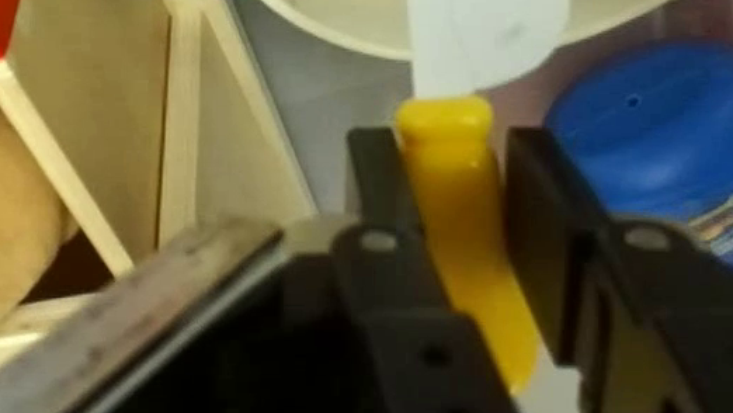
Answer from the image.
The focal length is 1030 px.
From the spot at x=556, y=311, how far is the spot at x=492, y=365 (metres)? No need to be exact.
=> They're about 0.05 m apart.
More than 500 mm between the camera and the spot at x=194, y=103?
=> No.
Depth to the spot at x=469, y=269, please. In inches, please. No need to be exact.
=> 7 in.
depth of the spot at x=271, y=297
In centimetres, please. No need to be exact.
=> It's about 12 cm away.
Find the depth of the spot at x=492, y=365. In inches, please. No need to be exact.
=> It's 4 in away.
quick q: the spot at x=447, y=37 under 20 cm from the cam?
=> Yes.
